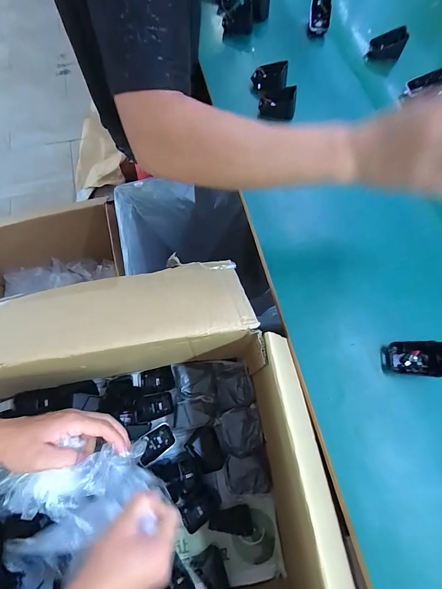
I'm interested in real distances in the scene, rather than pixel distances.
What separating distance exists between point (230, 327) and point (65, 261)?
897mm

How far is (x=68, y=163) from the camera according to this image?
4.747 ft

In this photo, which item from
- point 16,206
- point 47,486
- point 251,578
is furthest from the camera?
point 16,206

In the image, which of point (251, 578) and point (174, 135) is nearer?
point (174, 135)

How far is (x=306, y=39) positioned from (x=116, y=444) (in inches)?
34.32

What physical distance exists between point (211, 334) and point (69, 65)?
1998mm

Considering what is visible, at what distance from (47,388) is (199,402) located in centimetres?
28.0

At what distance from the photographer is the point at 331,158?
328mm

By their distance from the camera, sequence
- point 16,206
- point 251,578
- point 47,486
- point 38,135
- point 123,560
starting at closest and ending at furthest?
point 123,560 < point 47,486 < point 251,578 < point 16,206 < point 38,135

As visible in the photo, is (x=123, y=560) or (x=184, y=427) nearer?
(x=123, y=560)

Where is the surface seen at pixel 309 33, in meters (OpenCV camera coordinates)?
(0.194, -0.572, 0.626)

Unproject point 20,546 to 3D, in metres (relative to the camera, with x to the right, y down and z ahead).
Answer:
(-0.214, 0.269, 0.305)

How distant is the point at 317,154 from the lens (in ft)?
1.076

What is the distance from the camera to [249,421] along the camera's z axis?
1.631ft

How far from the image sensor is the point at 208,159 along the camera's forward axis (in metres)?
0.356

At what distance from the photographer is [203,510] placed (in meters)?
0.490

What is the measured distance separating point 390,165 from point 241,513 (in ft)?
1.796

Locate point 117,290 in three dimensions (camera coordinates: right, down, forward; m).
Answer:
(-0.157, -0.006, 0.435)

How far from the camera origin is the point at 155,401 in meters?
0.545

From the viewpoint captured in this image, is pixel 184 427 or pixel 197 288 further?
pixel 184 427

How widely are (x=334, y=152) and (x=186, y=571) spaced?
64.2 centimetres

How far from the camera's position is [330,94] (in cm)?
66.6

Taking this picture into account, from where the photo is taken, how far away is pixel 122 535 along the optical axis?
30.5cm
